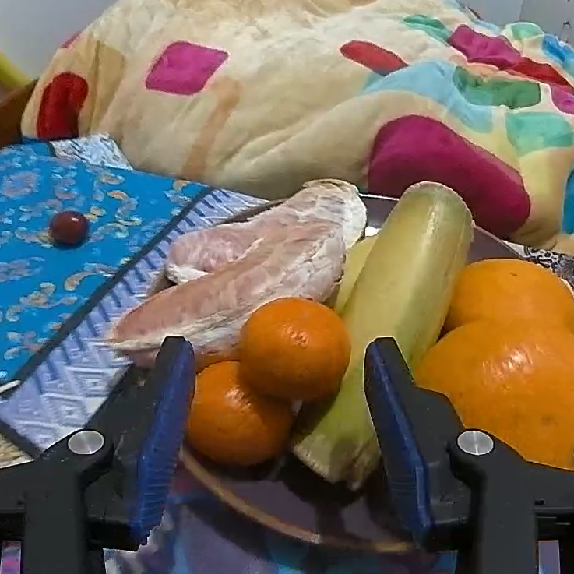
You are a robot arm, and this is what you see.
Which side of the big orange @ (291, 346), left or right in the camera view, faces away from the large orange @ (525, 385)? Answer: Left
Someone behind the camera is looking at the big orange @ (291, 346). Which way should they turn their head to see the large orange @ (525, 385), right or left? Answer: Right
